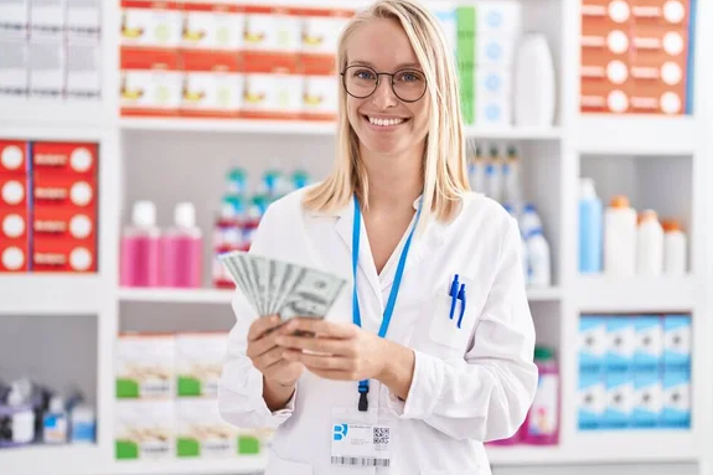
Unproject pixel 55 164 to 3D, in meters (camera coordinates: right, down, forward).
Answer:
(-0.98, -0.24, 2.86)

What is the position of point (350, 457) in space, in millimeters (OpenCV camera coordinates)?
(-11, 377, 1510)

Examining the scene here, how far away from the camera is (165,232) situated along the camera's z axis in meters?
3.07

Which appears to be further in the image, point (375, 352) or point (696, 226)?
point (696, 226)

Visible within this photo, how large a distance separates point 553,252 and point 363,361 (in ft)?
6.22

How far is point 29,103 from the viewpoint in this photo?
2.83m

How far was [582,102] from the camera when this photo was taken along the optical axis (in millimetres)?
3055

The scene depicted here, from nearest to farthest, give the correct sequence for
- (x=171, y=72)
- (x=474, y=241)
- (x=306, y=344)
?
(x=306, y=344)
(x=474, y=241)
(x=171, y=72)

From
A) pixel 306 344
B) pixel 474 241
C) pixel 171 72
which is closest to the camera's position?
pixel 306 344

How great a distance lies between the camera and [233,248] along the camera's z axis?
9.58ft

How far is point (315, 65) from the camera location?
2912 millimetres

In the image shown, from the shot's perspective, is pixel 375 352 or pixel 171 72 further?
pixel 171 72

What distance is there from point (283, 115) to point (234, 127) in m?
0.17

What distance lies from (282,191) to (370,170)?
1413mm

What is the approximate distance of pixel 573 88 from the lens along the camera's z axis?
118 inches

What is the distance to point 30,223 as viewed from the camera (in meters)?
2.86

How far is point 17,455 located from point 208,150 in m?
1.24

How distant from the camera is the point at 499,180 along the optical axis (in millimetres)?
3133

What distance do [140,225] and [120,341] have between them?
0.39m

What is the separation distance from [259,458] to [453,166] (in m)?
1.66

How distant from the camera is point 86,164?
2866mm

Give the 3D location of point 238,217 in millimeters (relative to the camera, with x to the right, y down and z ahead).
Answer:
(-394, -66, 2933)
